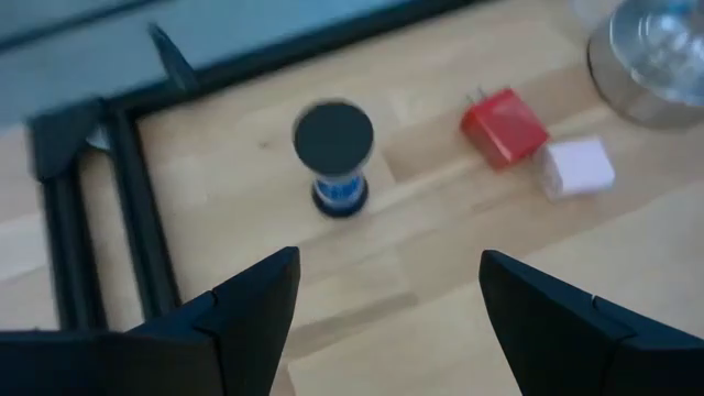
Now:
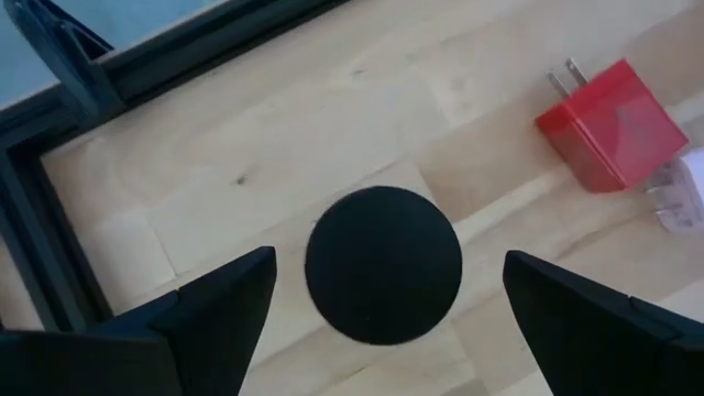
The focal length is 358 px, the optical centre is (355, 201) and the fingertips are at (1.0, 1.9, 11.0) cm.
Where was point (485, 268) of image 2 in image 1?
[423, 216]
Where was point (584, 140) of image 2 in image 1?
[485, 130]
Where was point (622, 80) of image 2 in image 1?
[507, 96]
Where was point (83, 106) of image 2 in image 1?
[178, 88]
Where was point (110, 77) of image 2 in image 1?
[195, 76]
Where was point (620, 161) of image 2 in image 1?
[507, 145]
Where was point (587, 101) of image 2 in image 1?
[486, 108]
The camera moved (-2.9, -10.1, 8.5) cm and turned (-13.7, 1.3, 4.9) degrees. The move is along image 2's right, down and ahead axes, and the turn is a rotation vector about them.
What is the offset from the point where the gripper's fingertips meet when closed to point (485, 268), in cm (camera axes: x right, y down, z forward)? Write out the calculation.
Match in image 1: (423, 216)
Lens distortion: small
With the camera's turn undone = (423, 216) rotated by (13.7, -1.3, -4.9) degrees = (413, 124)
Shift in y = 124 - 268 = -144 px
Pixels from centre = 124 - 201 = -77 px
Depth = (focal length × move down - pixels from centre × move ahead) / shift = (358 × (-10.1) - (-77) × 8.5) / (-144) = (-3615.8 - (-654.5)) / (-144) = -2961.3 / (-144) = 20.6 cm
Right of the camera = (x - centre x) × depth / focal length = (485 - 355) × 20.6 / 358 = 7.5 cm
Down from the camera = (y - centre y) × depth / focal length = (268 - 201) × 20.6 / 358 = 3.9 cm
From the fingertips = (right, down, depth) - fingertips = (7.5, 3.9, 20.6) - (1.0, 1.9, 11.0) = (6.5, 2.0, 9.6) cm
If I closed now, would that point be between the fingertips? no
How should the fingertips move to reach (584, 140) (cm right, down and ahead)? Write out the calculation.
Match in image 1: (485, 130)
Lens distortion: small
With the camera's turn undone = (485, 130) rotated by (13.7, -1.3, -4.9) degrees = (476, 24)
Shift in y = 24 - 140 = -116 px
Pixels from centre = 24 - 201 = -177 px
Depth = (focal length × move down - pixels from centre × move ahead) / shift = (358 × (-10.1) - (-177) × 8.5) / (-116) = (-3615.8 - (-1504.5)) / (-116) = -2111.3 / (-116) = 18.2 cm
Right of the camera ≈ 11.8 cm
Down from the camera ≈ -3.2 cm
From the fingertips = (right, down, depth) - fingertips = (11.8, -3.2, 18.2) - (1.0, 1.9, 11.0) = (10.8, -5.1, 7.2) cm
If I closed now, would that point be between the fingertips? no
